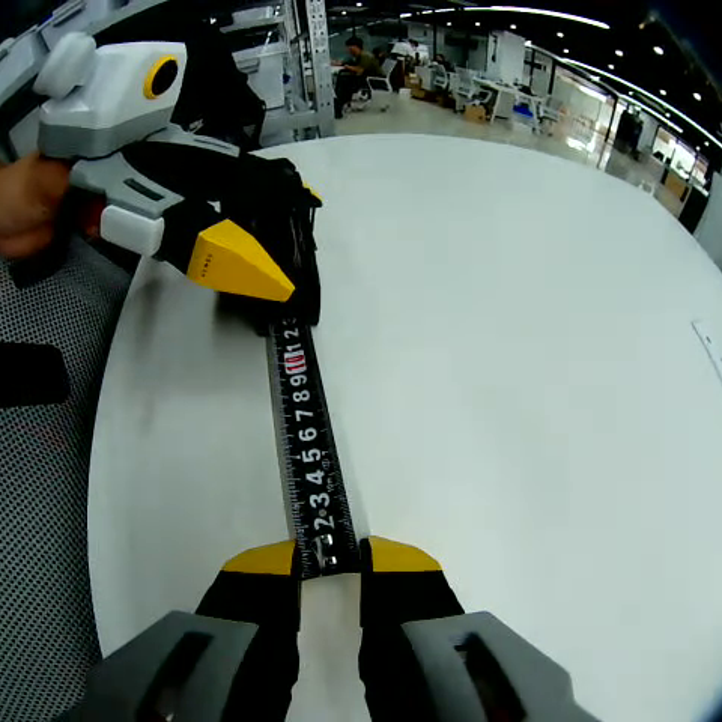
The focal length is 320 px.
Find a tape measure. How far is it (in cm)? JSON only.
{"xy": [319, 510], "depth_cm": 11.2}
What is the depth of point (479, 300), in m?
0.188
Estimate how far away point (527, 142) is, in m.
2.335
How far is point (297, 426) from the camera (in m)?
0.129
